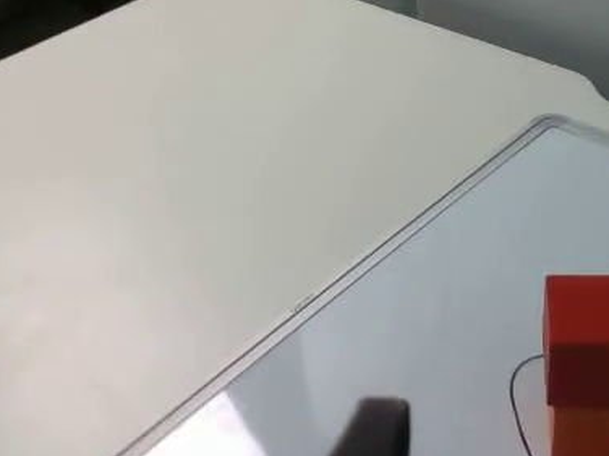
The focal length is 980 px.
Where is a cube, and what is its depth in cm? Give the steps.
Position in the image: (596, 324)
Edge pixels: (597, 275), (597, 408)
Apparent span = 408 - 275 = 133 px
Actual span ≈ 6.9 cm
Distance = focal length * actual span / apparent span = 980 * 6.9 / 133 = 50.8 cm
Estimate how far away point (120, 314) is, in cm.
67.2
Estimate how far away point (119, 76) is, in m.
0.936
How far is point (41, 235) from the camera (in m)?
0.745
